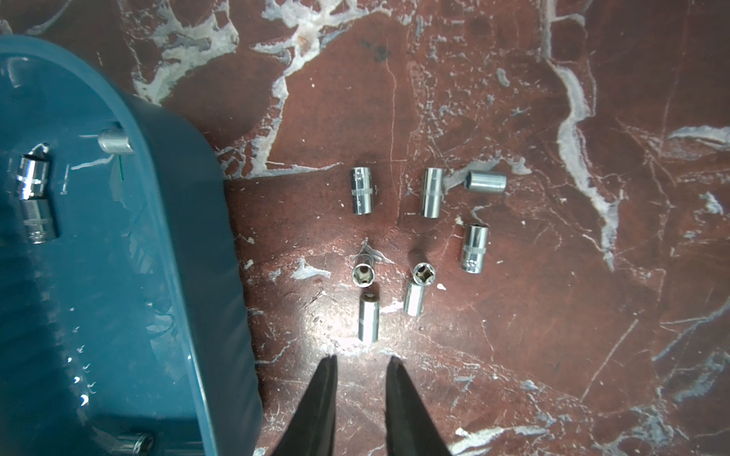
> Guess how far the spot at pixel 555,160 is from the lens. Say it as you would aloud.
fifteen centimetres
> Give me the range from the camera to the spot at pixel 498,116. Say it as you would aloud.
fourteen centimetres
> What distance separates the spot at pixel 563,292 from the camera? Say it as you would aloud.
sixteen centimetres
> What's the camera's distance to the spot at pixel 229,433? Say it as you would aloud.
thirteen centimetres
> how far away is the spot at pixel 498,116 from the spot at pixel 122,337
Say it as you would aloud.
twenty-eight centimetres
